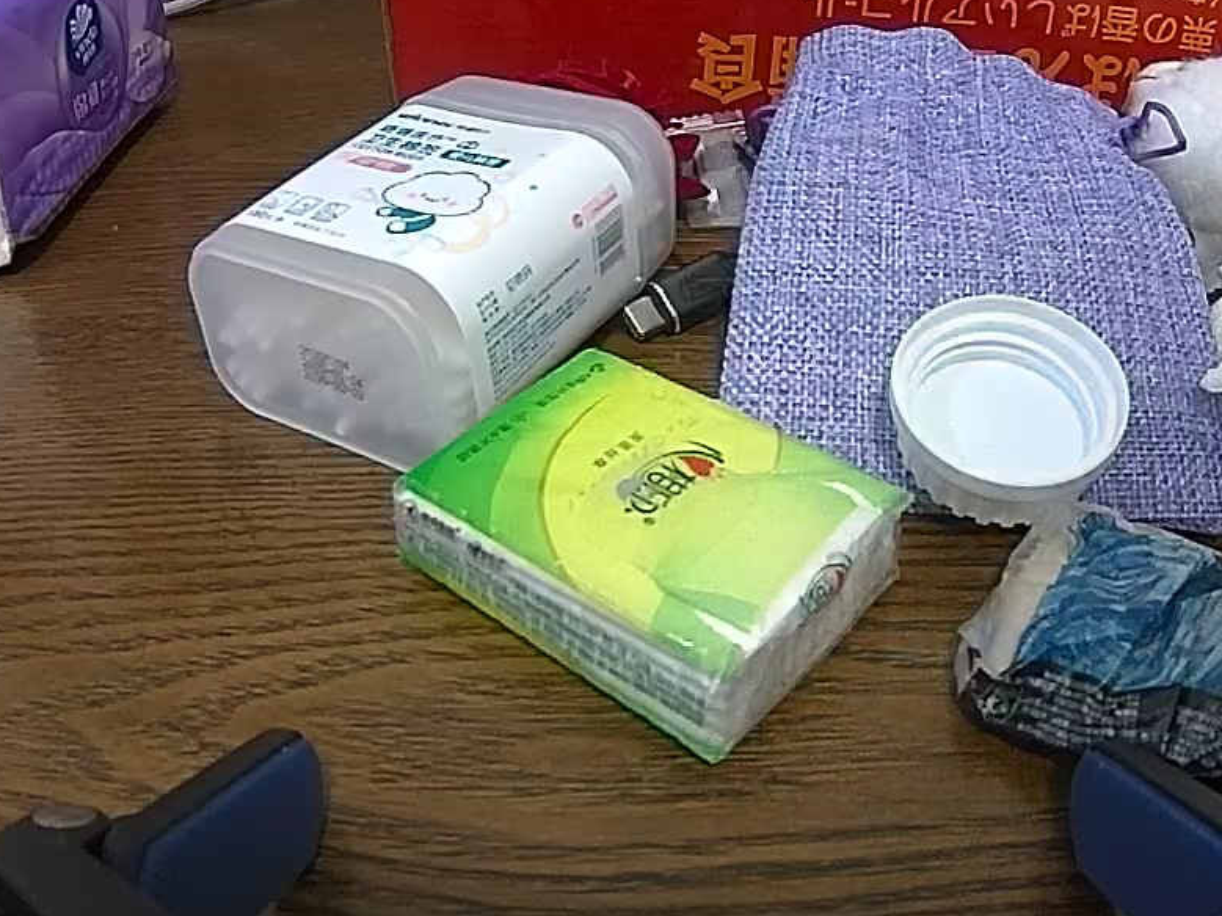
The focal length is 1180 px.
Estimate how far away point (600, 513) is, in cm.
17.0
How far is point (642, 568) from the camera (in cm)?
16.2
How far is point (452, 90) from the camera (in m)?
0.245
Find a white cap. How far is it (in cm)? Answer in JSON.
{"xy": [1007, 400], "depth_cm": 19.1}
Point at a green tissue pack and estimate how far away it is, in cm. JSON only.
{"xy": [650, 535], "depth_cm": 16.6}
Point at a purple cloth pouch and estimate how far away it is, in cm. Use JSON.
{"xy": [921, 174], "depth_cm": 24.6}
